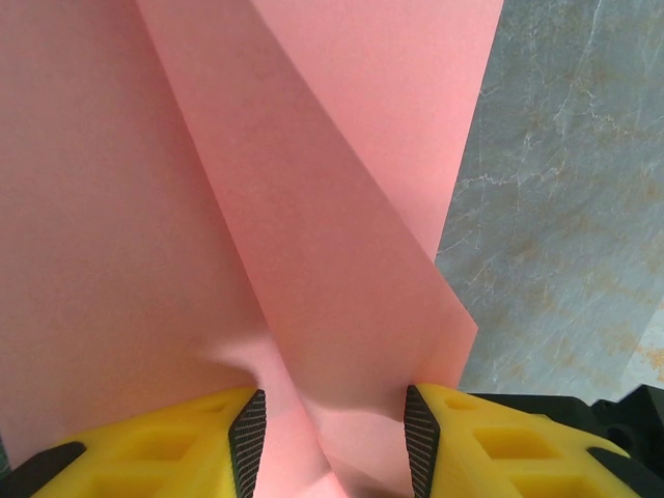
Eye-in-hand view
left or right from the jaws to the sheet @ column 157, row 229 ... left
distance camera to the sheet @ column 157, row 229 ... 6.3 cm
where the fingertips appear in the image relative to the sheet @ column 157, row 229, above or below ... below
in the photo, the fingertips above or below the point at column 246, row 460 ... above
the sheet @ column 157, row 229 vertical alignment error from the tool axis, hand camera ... 4.8 cm up
